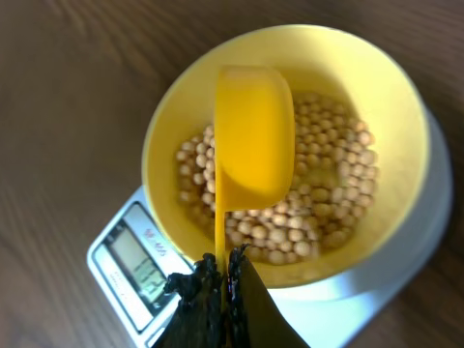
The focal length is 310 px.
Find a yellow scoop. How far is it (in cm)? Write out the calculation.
Pixel: (253, 106)
Endpoints: (216, 170), (292, 170)
Size in pixels = 292 - 216 = 76 px
Real size ~ 3.0 cm
Depth = focal length * real size / size in pixels = 310 * 3.0 / 76 = 12.2 cm
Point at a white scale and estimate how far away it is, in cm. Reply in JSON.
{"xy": [329, 307], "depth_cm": 16.0}
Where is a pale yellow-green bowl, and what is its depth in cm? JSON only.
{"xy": [331, 64], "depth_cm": 15.3}
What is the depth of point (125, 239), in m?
0.218
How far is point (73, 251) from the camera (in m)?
0.252
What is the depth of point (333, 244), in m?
0.144
